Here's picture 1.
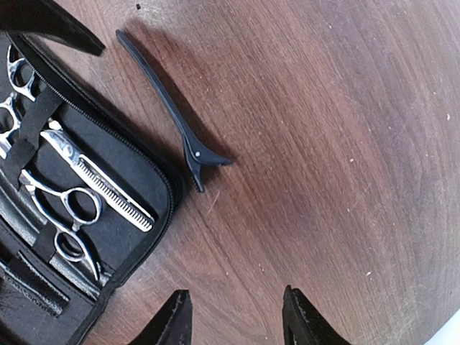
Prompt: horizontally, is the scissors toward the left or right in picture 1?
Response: left

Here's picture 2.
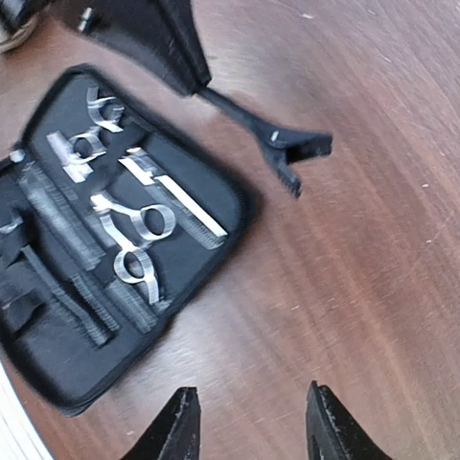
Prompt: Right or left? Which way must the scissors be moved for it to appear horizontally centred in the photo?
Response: right

